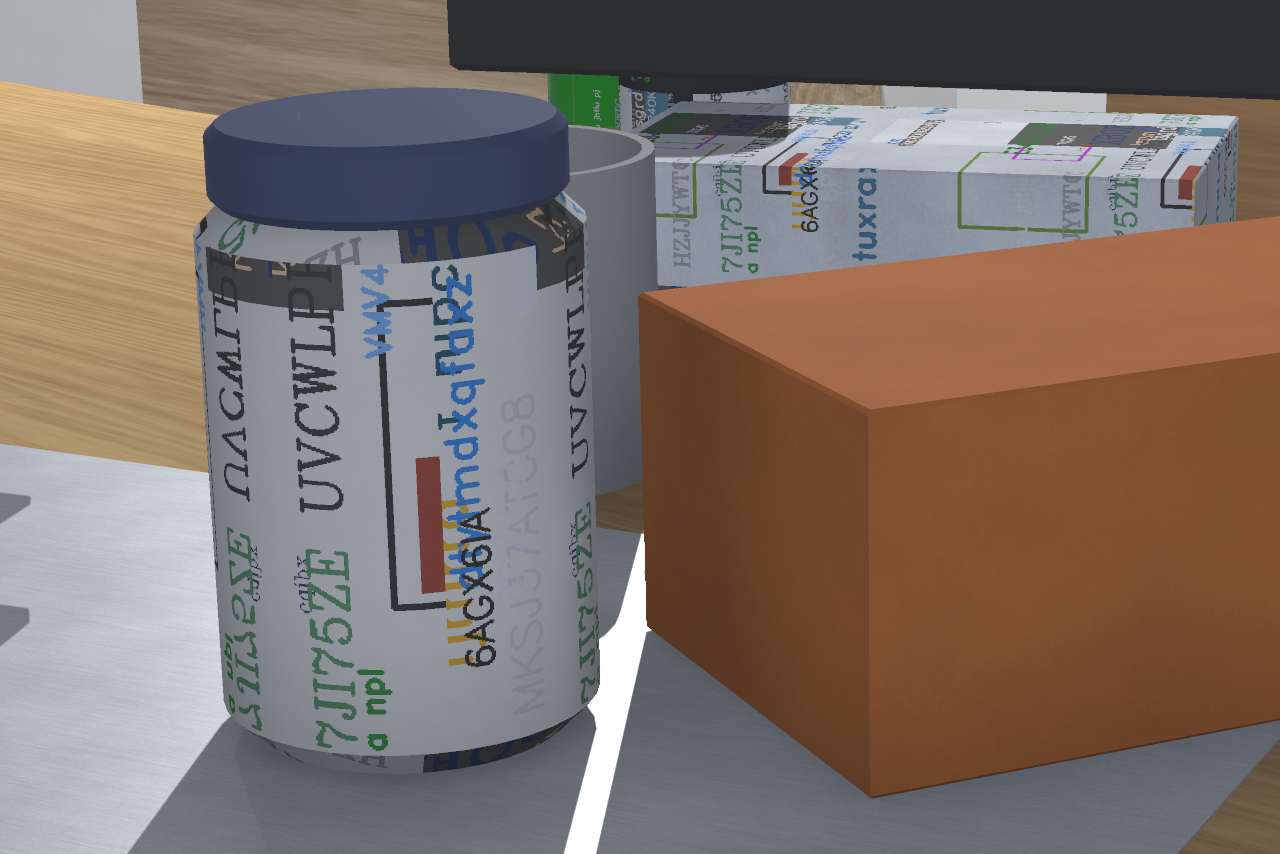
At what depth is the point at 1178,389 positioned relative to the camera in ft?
1.80

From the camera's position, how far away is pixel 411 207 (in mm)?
531

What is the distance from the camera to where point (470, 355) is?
538 mm

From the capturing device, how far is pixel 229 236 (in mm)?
545

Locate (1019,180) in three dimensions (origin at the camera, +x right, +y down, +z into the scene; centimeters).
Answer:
(9.9, -6.4, 78.6)

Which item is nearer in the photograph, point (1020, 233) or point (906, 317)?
point (906, 317)

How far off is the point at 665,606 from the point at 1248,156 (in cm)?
210.0

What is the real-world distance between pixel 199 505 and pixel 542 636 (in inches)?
7.55

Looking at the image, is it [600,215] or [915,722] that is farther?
[600,215]

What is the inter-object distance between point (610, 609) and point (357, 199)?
14.9 centimetres

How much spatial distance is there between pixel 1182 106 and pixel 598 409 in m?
2.03

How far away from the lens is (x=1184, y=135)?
0.83 meters

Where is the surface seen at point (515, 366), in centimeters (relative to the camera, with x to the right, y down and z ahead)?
(-2.2, -1.1, 54.4)

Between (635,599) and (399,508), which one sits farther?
(635,599)

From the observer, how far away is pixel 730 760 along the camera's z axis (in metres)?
0.56

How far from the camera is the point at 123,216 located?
107.1 cm

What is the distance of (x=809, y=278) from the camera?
62.4 centimetres

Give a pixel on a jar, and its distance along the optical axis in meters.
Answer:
(399, 425), 0.538 meters
